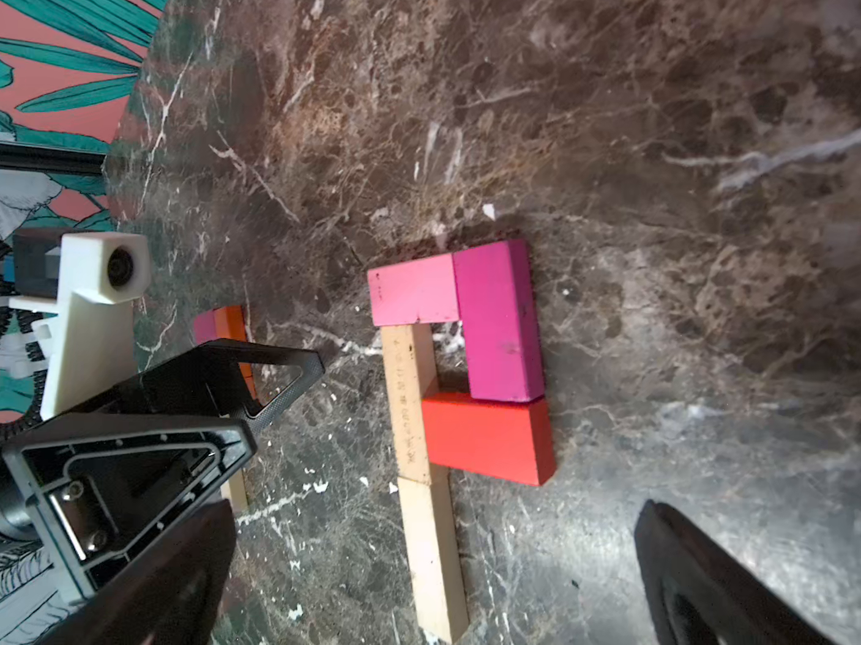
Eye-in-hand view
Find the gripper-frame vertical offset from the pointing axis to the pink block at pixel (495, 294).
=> 1.1 cm up
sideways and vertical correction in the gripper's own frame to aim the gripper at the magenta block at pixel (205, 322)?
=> 21.9 cm to the left / 11.6 cm down
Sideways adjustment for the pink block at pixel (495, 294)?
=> 2.5 cm to the right
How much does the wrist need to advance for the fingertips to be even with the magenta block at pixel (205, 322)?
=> about 27.6 cm
